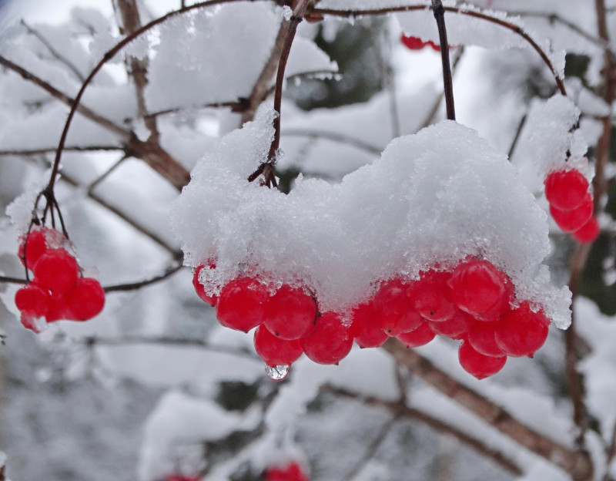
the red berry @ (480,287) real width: 1.0 cm
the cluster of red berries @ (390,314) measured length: 5.4 cm
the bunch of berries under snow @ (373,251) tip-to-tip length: 6.6 cm
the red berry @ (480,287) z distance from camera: 10.1 cm
